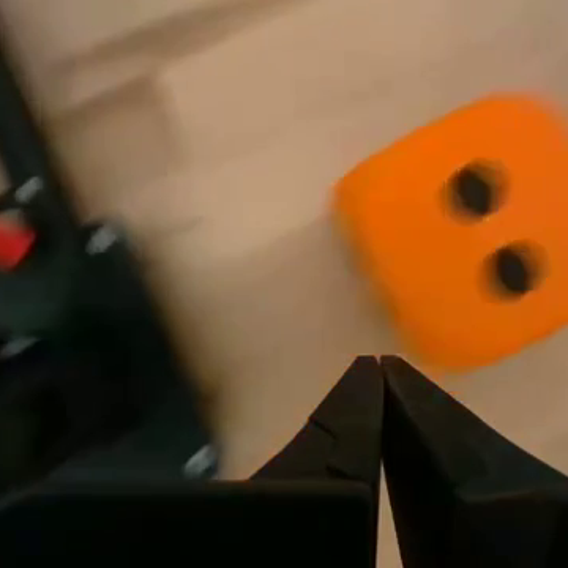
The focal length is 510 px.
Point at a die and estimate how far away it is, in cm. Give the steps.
Position in the image: (474, 218)
Edge pixels: (426, 126), (544, 335)
Span in pixels = √((544 − 426)² + (335 − 126)²) = 240 px
True span ≈ 7.5 cm
Depth = focal length × true span ÷ span in pixels = 510 × 7.5 ÷ 240 = 15.9 cm
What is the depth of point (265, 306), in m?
0.24
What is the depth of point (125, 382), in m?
0.21
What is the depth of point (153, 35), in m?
0.23
